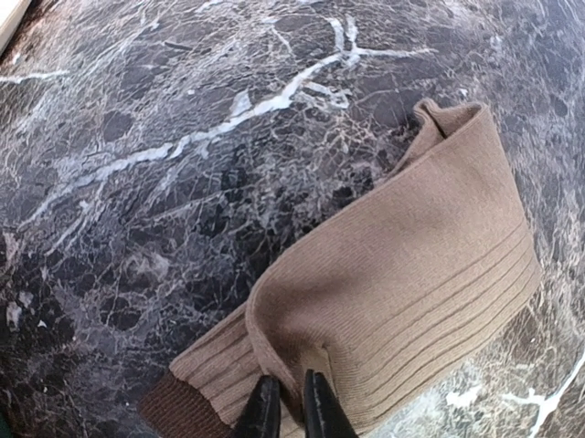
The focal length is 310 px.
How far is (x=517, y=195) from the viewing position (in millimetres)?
104

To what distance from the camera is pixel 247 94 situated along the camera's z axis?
0.129m

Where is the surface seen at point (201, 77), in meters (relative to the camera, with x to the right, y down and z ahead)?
(-0.038, -0.065, 0.130)

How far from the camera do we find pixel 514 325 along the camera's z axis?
0.116m

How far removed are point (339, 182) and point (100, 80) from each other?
0.129 metres

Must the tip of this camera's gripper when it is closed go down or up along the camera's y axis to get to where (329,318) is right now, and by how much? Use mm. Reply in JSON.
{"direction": "up", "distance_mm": 19}

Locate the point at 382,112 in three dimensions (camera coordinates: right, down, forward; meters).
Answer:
(0.043, -0.047, 0.128)

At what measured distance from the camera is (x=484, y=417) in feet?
0.362

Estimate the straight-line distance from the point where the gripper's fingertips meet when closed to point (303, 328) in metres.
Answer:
0.019

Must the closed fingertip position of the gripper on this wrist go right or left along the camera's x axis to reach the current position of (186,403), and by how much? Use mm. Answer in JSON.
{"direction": "left", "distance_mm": 41}

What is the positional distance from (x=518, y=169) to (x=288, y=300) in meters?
0.130

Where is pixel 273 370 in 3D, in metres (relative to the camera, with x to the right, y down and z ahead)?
(-0.004, 0.047, 0.091)

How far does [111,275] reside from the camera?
118mm

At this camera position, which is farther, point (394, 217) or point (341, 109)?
point (341, 109)

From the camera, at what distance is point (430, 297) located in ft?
0.340

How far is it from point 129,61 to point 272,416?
6.39 inches

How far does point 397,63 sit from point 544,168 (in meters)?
0.098

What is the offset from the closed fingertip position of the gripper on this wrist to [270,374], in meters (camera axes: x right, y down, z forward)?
(-0.007, -0.003, 0.000)

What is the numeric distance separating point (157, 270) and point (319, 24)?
0.137 m

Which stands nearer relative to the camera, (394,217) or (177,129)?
(394,217)

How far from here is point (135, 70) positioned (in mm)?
131

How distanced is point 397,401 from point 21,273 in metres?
0.180

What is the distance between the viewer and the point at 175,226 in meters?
0.121

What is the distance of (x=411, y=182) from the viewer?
4.13 inches
